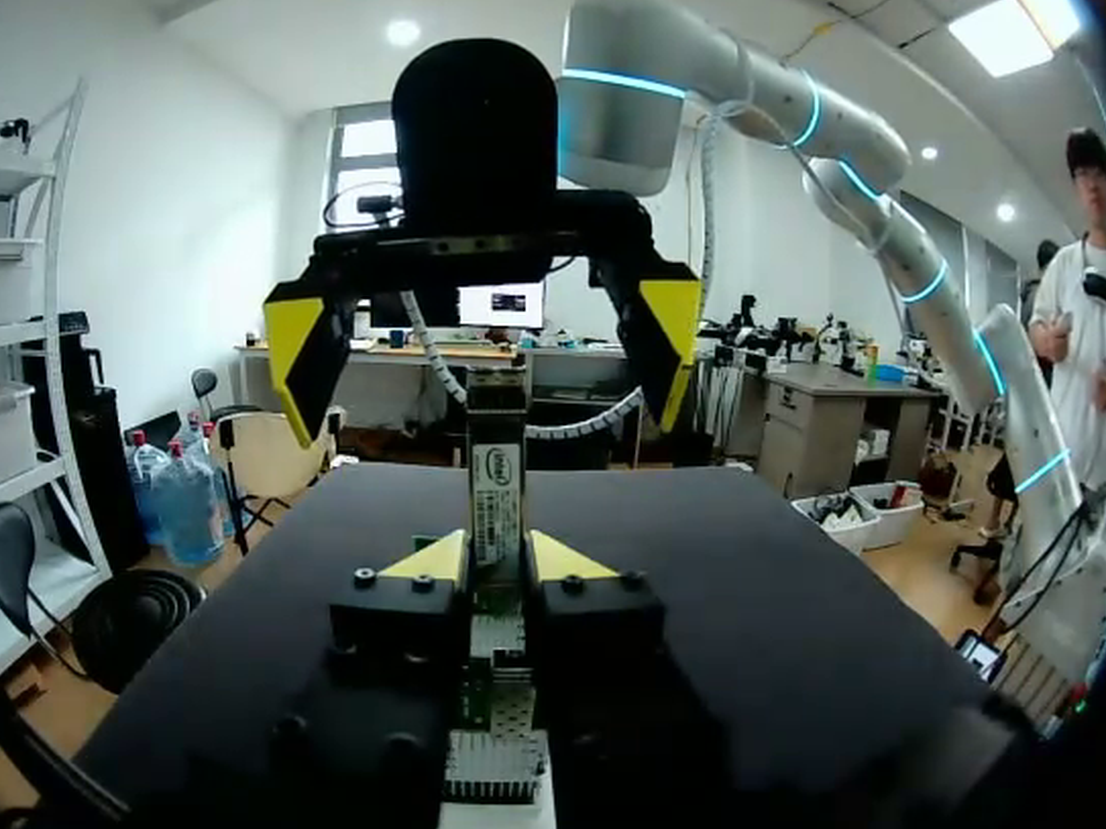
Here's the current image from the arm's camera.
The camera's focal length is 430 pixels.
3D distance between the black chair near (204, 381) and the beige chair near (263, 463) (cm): 108
